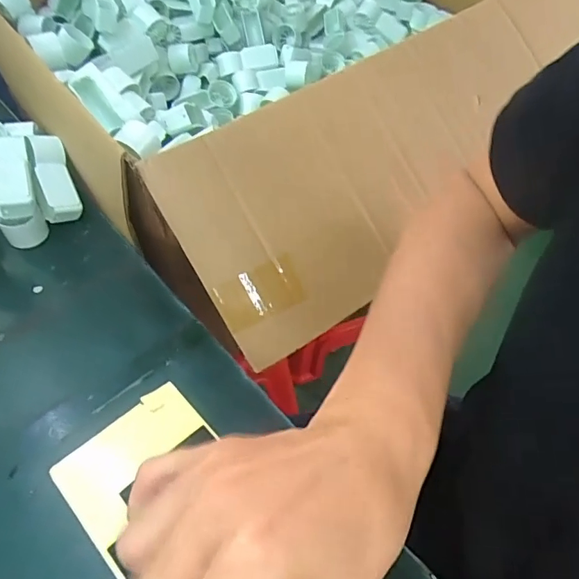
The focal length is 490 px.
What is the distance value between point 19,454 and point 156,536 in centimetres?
23.6

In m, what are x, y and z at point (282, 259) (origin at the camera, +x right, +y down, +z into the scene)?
(-0.006, -0.026, 0.440)

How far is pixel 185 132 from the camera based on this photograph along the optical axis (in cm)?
54.6

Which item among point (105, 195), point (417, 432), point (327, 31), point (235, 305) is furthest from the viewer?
point (327, 31)

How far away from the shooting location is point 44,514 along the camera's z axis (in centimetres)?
34.4

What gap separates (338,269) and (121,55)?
479mm

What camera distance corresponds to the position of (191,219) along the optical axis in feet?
1.38

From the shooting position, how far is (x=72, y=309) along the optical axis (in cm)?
45.3

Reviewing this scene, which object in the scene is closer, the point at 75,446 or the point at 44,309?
the point at 75,446

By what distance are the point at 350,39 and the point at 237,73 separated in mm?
249

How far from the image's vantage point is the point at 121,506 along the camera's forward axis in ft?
1.14

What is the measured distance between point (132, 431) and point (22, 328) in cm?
15.7

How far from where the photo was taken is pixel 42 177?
49.7 centimetres

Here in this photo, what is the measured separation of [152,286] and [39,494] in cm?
18.8

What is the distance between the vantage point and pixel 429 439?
0.778 feet

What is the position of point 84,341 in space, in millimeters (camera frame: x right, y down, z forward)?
(-180, 45, 433)

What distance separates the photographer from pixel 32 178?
0.49 metres

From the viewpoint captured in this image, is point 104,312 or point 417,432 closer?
point 417,432

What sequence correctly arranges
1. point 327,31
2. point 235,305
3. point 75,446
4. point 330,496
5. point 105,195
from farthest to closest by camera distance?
point 327,31 → point 105,195 → point 235,305 → point 75,446 → point 330,496

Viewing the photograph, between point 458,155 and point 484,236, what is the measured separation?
208 millimetres

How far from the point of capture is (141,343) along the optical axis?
1.406 ft

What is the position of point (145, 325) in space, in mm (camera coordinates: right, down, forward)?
(-127, 32, 435)

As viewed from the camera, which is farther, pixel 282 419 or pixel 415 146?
pixel 415 146
